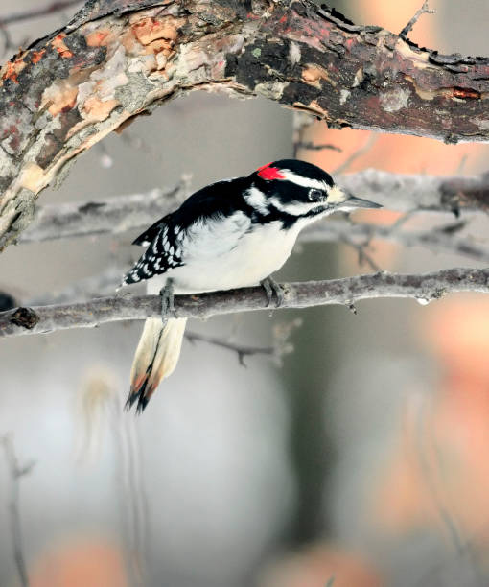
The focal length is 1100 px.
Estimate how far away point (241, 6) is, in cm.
45.2
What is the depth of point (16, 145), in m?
0.458
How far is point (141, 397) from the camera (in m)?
0.561
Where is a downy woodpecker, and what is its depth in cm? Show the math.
Pixel: (226, 249)
Edges: (127, 403), (314, 165)
Apparent size = sqrt((314 - 127)^2 + (403 - 165)^2) = 303 px
Real size: about 14.5 cm
Distance from the camera = focal length * real size / apparent size = 1100 * 14.5 / 303 = 52.6 cm
